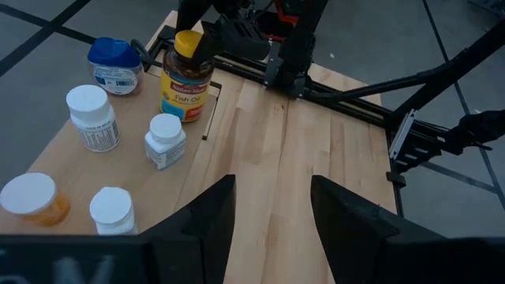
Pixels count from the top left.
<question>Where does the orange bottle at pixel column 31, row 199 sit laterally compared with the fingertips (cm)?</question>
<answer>23.7 cm left</answer>
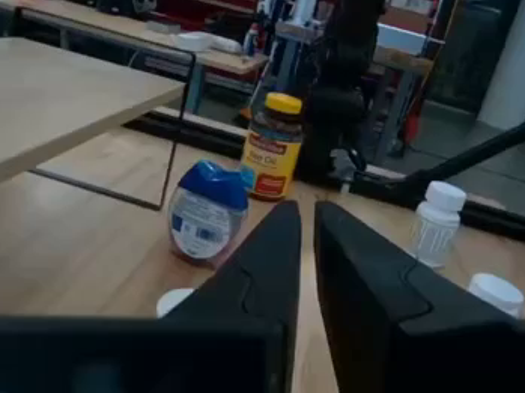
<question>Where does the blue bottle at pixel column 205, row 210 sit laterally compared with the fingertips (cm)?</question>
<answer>6.7 cm left</answer>
